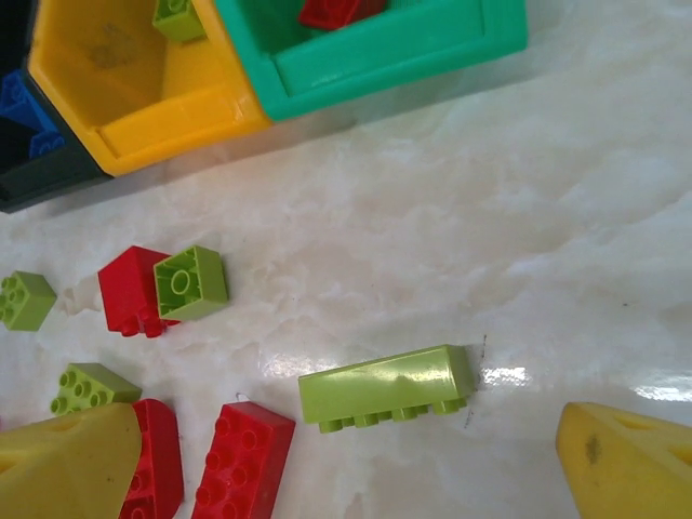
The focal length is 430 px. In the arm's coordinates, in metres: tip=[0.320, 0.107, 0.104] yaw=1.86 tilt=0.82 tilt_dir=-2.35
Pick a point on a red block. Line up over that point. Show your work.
Red block: at (128, 290)
Spot straight below the gripper: (431, 404)
Gap right in the image ~ -0.164 m
Gap up in the image ~ 0.054 m
Image right, in the arm's axes = (cos(yaw), sin(yaw)) = (cos(1.86), sin(1.86)) = (-0.285, 0.958)
Image up, in the arm's axes = (-sin(yaw), cos(yaw)) = (-0.958, -0.285)
Move = gap right * image right + gap up * image up = -0.164 * (-0.285, 0.958) + 0.054 * (-0.958, -0.285) = (-0.005, -0.173) m
Target = tip + move = (0.320, 0.107) + (-0.005, -0.173) = (0.315, -0.066) m
Distance to move = sqrt((-0.005)**2 + (-0.173)**2) = 0.173 m
Lined up to begin with (within 0.02 m)? 0.173 >= 0.02, so no
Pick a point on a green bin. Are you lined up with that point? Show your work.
Green bin: at (388, 54)
Spot straight below the gripper: (431, 404)
Gap right in the image ~ -0.009 m
Gap up in the image ~ 0.142 m
Image right, in the arm's axes = (cos(yaw), sin(yaw)) = (cos(1.86), sin(1.86)) = (-0.285, 0.958)
Image up, in the arm's axes = (-sin(yaw), cos(yaw)) = (-0.958, -0.285)
Move = gap right * image right + gap up * image up = -0.009 * (-0.285, 0.958) + 0.142 * (-0.958, -0.285) = (-0.133, -0.049) m
Target = tip + move = (0.320, 0.107) + (-0.133, -0.049) = (0.187, 0.058) m
Distance to move = sqrt((-0.133)**2 + (-0.049)**2) = 0.142 m
Lined up (within 0.02 m)? 0.142 >= 0.02, so no
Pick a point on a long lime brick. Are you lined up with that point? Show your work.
Long lime brick: at (387, 387)
Spot straight below the gripper: (431, 404)
Gap right in the image ~ -0.017 m
Gap up in the image ~ 0.006 m
Image right, in the arm's axes = (cos(yaw), sin(yaw)) = (cos(1.86), sin(1.86)) = (-0.285, 0.958)
Image up, in the arm's axes = (-sin(yaw), cos(yaw)) = (-0.958, -0.285)
Move = gap right * image right + gap up * image up = -0.017 * (-0.285, 0.958) + 0.006 * (-0.958, -0.285) = (-0.001, -0.018) m
Target = tip + move = (0.320, 0.107) + (-0.001, -0.018) = (0.319, 0.089) m
Distance to move = sqrt((-0.001)**2 + (-0.018)**2) = 0.018 m
Lined up (within 0.02 m)? 0.018 < 0.02, so yes
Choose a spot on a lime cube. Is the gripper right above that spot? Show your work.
Lime cube: at (190, 281)
Spot straight below the gripper: (431, 404)
Gap right in the image ~ -0.129 m
Gap up in the image ~ 0.057 m
Image right, in the arm's axes = (cos(yaw), sin(yaw)) = (cos(1.86), sin(1.86)) = (-0.285, 0.958)
Image up, in the arm's axes = (-sin(yaw), cos(yaw)) = (-0.958, -0.285)
Move = gap right * image right + gap up * image up = -0.129 * (-0.285, 0.958) + 0.057 * (-0.958, -0.285) = (-0.018, -0.140) m
Target = tip + move = (0.320, 0.107) + (-0.018, -0.140) = (0.302, -0.033) m
Distance to move = sqrt((-0.018)**2 + (-0.140)**2) = 0.141 m
Lined up (within 0.02 m)? 0.141 >= 0.02, so no
